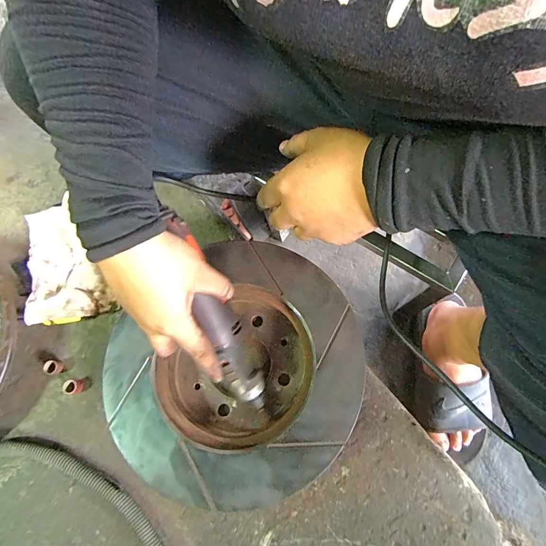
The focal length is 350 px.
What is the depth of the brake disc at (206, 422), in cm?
35.9
